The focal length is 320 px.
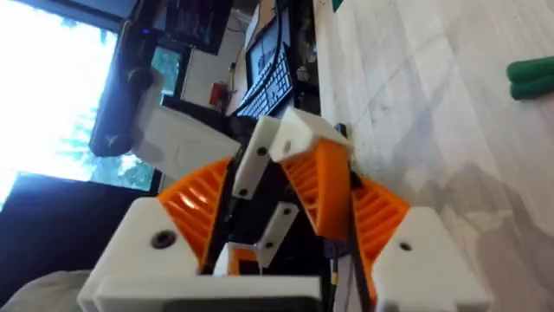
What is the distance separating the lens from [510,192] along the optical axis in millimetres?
242

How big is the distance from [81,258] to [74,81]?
225.0cm

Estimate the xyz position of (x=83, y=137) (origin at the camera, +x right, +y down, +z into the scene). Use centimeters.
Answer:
(-194.2, -13.9, 311.3)

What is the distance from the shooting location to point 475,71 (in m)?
0.295

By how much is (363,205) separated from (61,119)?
142.72 inches

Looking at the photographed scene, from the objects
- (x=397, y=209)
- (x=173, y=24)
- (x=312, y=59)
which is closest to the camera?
(x=397, y=209)

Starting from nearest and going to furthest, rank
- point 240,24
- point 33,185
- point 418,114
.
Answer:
point 418,114, point 33,185, point 240,24

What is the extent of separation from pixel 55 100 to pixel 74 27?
2.618ft

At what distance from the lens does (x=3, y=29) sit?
2979mm

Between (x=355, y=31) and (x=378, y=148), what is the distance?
0.239m

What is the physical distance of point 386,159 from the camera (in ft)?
1.273

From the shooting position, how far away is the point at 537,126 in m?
0.235

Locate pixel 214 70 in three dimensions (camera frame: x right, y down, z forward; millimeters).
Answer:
(-764, -927, 3634)

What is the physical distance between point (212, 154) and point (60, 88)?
356.5cm

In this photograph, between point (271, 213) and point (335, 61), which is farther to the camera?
point (335, 61)

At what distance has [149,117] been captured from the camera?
275 millimetres

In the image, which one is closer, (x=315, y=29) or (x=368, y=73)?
(x=368, y=73)

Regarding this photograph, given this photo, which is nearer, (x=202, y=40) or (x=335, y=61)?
(x=335, y=61)

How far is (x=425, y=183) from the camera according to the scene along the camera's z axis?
0.322 meters

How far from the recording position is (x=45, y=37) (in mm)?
3114

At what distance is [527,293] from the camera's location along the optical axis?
0.217 metres

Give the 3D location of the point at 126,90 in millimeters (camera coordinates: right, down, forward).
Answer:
(-127, -50, 261)

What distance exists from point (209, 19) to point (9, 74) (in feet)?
7.087
